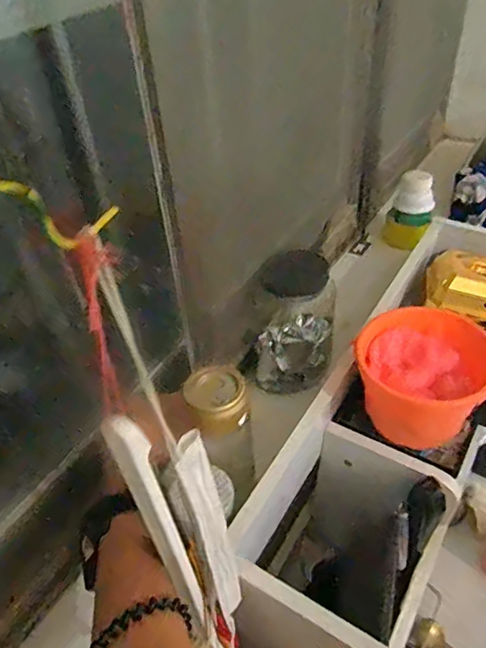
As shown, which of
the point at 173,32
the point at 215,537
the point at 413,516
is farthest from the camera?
the point at 173,32

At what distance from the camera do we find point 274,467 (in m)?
0.539

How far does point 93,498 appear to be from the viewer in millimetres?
529

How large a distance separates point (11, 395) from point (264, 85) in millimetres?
616

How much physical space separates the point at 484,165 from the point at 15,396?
91.0cm

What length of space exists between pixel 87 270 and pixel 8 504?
35.5 centimetres

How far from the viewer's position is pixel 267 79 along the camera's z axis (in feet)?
2.773

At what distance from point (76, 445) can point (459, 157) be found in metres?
1.127

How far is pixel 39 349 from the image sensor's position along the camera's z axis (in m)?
0.532

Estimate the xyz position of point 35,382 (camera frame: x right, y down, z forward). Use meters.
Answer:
(-0.214, 0.062, 0.530)

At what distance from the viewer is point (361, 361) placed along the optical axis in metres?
0.605

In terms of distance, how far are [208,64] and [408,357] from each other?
1.732 ft

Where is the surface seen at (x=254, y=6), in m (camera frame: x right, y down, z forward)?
(0.016, -0.462, 0.794)

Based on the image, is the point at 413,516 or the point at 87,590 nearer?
the point at 87,590

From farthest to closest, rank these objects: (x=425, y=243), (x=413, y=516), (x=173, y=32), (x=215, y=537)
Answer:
1. (x=425, y=243)
2. (x=173, y=32)
3. (x=413, y=516)
4. (x=215, y=537)

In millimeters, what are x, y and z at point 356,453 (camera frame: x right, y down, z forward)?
(161, 188, 745)

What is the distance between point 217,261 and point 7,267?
0.433 m

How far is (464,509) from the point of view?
832 millimetres

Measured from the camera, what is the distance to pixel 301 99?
2.820 feet

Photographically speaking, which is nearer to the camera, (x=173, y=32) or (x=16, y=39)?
(x=16, y=39)

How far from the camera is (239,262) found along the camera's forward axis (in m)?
0.902

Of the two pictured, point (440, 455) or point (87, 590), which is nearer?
point (87, 590)

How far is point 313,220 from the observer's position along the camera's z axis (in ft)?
2.942
